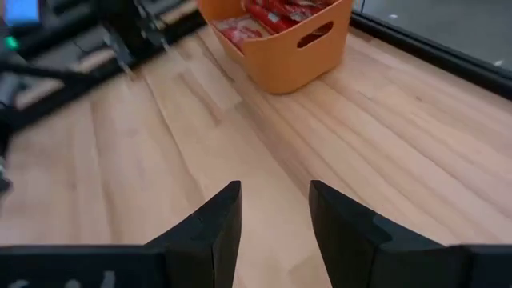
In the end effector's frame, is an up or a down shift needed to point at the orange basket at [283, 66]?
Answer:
Up
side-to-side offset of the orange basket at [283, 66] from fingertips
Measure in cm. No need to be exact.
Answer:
Right by 3 centimetres
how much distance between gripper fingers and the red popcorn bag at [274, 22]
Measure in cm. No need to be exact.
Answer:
About 37 centimetres
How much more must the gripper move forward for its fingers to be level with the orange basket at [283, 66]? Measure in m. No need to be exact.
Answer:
About 0.29 metres
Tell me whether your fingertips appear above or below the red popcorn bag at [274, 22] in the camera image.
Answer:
Below
